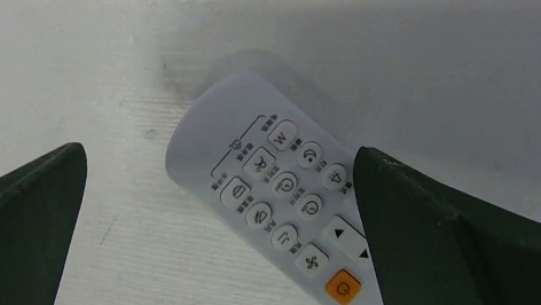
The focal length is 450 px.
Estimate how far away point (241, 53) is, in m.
0.16
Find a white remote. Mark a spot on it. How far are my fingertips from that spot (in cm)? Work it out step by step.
Where the fingertips would meet: pixel (217, 156), depth ≈ 14.9 cm
White remote: pixel (260, 163), depth ≈ 14.8 cm
Forward = object depth - fingertip depth = 14.8 - 14.9 = -0.1 cm
Right of the fingertips ≈ 1.4 cm
Down from the fingertips ≈ 0.2 cm
Distance = √(forward² + right² + down²) = √((-0.1)² + 1.4² + 0.2²) = 1.4 cm
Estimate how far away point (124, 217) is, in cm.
20.2
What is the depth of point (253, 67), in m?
0.16
